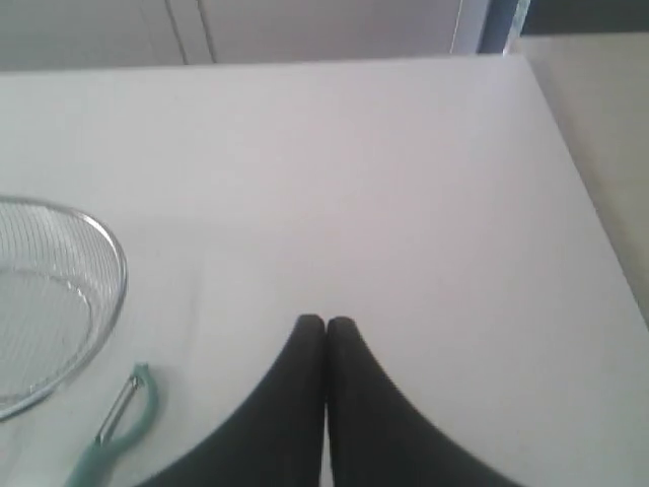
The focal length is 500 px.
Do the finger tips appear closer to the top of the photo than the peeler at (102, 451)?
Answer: yep
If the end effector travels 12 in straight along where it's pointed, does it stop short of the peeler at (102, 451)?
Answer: nope
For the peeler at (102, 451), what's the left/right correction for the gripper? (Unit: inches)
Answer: left: 6.3 in
